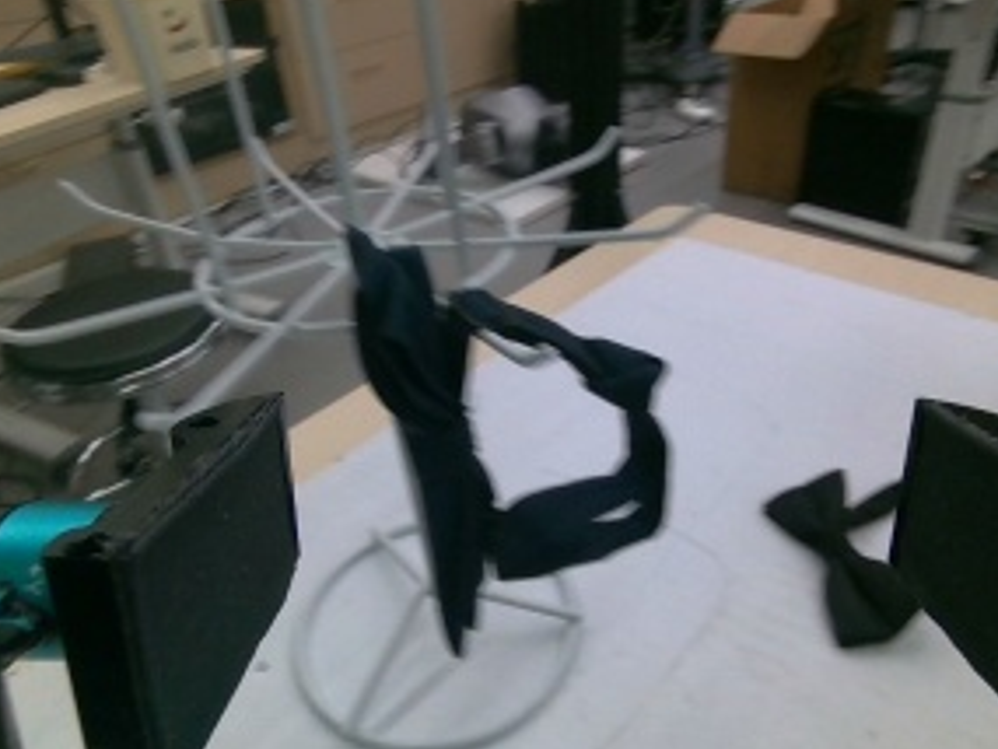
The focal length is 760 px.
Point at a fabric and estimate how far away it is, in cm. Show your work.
Position in the image: (565, 526)
Edges: (405, 443), (659, 364)
Size in the image = √((659 - 405)² + (443 - 364)²) = 266 px
Actual size ≈ 7.7 cm
Depth = focal length · actual size / size in the image = 760 · 7.7 / 266 = 22.0 cm
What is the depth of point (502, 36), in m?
3.18
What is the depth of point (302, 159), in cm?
280.2
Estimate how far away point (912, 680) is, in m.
0.33
